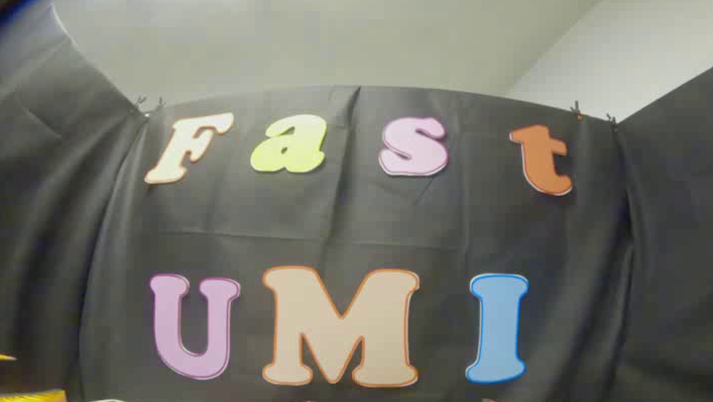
What's the camera depth reading for the point at x=620, y=376, in m? Reply in plain English.
The camera is separated from the point at x=620, y=376 by 0.537 metres.
If you measured from the camera, would the point at x=230, y=285 or the point at x=485, y=69 be closer? Reply in plain English.
Looking at the point at x=230, y=285 and the point at x=485, y=69, the camera sits closer to the point at x=230, y=285.
What's the distance from my viewpoint to the point at x=623, y=385, in m? Reply in plain English.
Along the camera's viewing axis, the point at x=623, y=385 is 0.509 metres out.
whats closer to the camera the point at x=416, y=219 or the point at x=329, y=381
Reply in plain English.
For the point at x=416, y=219 versus the point at x=329, y=381, closer to the camera is the point at x=329, y=381.
how far apart the point at x=416, y=219 and the point at x=228, y=294
In m, please. Reply in plain English.
The estimated distance from the point at x=228, y=294 to the point at x=416, y=219 is 0.526 metres.
